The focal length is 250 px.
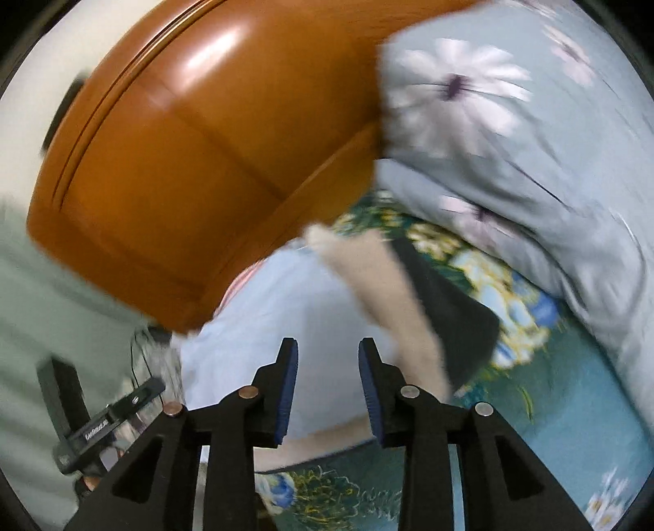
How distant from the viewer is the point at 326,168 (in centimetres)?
44.2

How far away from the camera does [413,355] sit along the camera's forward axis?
168mm

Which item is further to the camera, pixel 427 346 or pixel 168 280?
pixel 168 280

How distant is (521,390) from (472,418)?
0.986ft

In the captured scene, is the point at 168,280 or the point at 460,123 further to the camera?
the point at 168,280

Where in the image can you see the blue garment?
(286, 319)

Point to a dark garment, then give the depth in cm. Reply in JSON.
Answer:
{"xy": [450, 319], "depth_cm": 25.3}

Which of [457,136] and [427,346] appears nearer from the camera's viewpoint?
[427,346]

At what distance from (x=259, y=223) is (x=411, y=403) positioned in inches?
17.17

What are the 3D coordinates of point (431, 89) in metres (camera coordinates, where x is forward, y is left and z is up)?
(0.252, -0.150, 0.267)

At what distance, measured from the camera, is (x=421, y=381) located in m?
0.161

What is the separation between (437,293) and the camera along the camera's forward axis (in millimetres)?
280

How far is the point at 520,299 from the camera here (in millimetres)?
287

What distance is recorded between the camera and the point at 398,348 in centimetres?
17.1

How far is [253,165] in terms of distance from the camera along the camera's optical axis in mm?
380

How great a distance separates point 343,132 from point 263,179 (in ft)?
0.564

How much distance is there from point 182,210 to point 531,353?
0.597m

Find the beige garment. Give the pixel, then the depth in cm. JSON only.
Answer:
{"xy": [376, 286], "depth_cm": 20.9}

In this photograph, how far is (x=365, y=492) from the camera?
275 millimetres

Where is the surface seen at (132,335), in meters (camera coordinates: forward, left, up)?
(0.624, 0.624, -0.183)
